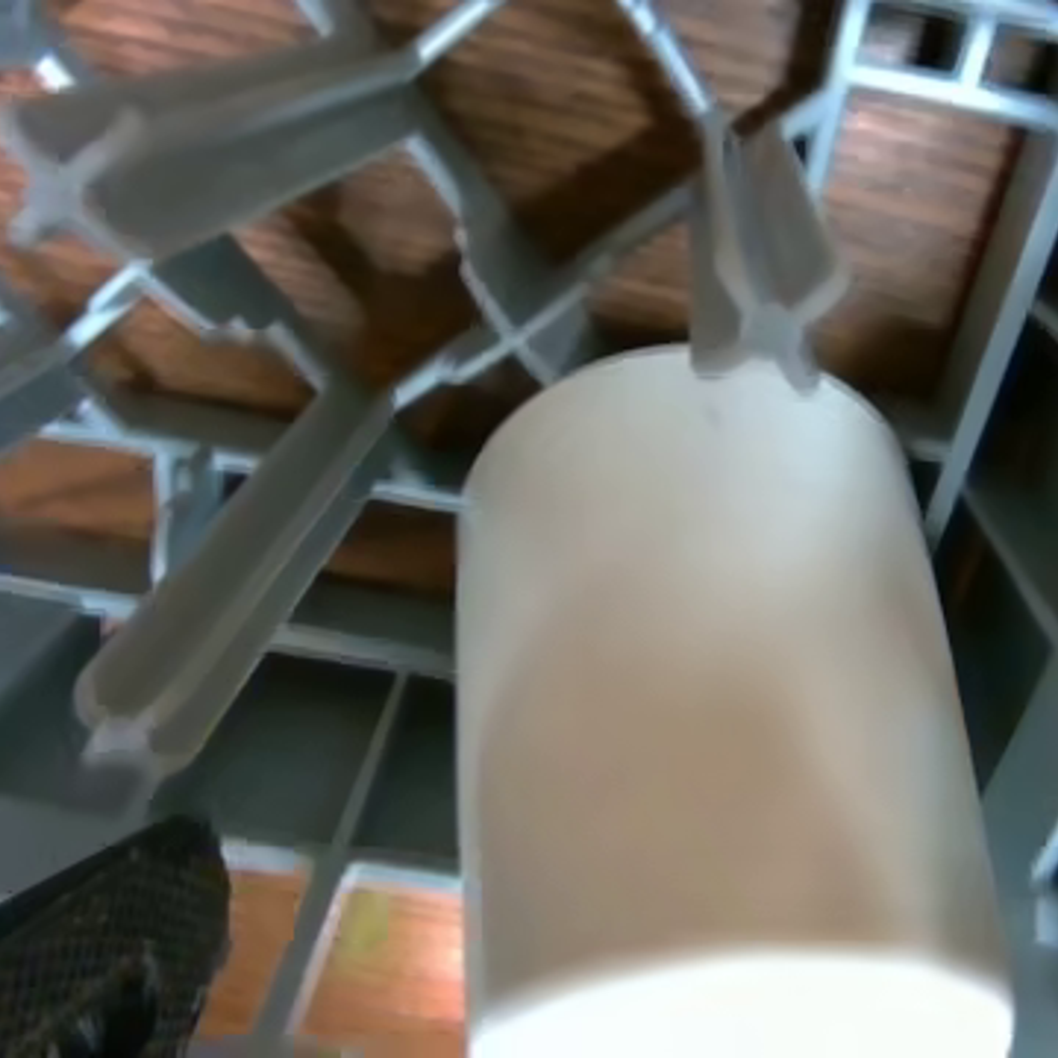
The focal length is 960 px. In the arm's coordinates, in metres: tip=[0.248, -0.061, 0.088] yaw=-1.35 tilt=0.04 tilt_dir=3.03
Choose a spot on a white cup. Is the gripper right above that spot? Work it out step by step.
White cup: at (715, 677)
Where the gripper would land: (664, 870)
Offset right in the picture ≈ 0.005 m
Offset up in the picture ≈ 0.013 m
Picture right, in the arm's axes = (cos(yaw), sin(yaw)) = (cos(-1.35), sin(-1.35)) = (0.219, -0.976)
Picture up, in the arm's axes = (-sin(yaw), cos(yaw)) = (0.976, 0.219)
Move = offset right * picture right + offset up * picture up = 0.005 * (0.219, -0.976) + 0.013 * (0.976, 0.219) = (0.014, -0.002) m
Target = tip + move = (0.248, -0.061) + (0.014, -0.002) = (0.262, -0.063) m
Length of the move = sqrt(0.014^2 + (-0.002)^2) = 0.014 m
Lined up (within 0.02 m)? 0.014 < 0.02, so yes
